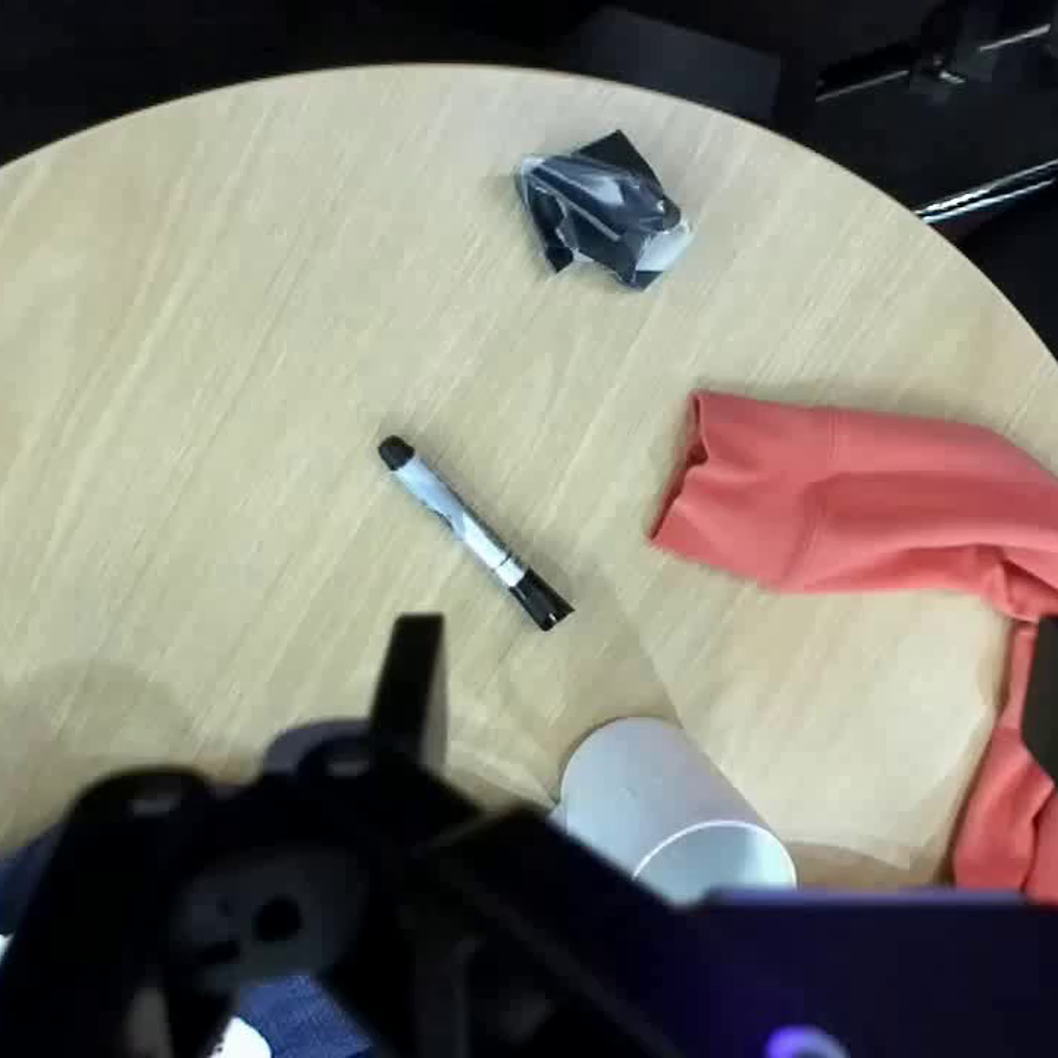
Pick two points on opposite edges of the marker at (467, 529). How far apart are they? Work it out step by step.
Real size ~ 13.2 cm
Edges: (381, 443), (558, 620)
Apparent size = sqrt((558 - 381)**2 + (620 - 443)**2) = 250 px
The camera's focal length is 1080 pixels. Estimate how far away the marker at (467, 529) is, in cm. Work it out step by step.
Distance from the camera = focal length * real size / apparent size = 1080 * 13.2 / 250 = 57.0 cm
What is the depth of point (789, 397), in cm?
57.6
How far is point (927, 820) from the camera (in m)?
0.69
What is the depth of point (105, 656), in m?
0.53
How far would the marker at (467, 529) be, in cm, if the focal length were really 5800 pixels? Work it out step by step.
Distance from the camera = focal length * real size / apparent size = 5800 * 13.2 / 250 = 306.2 cm
